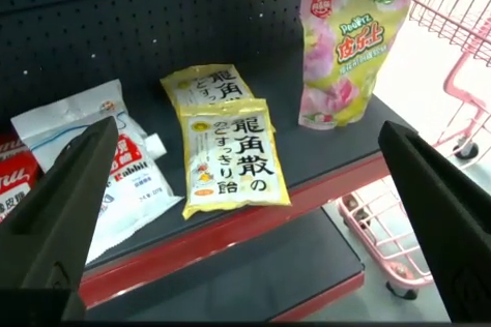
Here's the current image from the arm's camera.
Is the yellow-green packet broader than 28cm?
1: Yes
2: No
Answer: 2
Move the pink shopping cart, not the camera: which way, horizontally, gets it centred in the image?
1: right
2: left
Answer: 2
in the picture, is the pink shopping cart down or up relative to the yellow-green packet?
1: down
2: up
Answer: 2
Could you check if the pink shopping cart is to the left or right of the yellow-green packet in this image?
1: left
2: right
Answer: 2
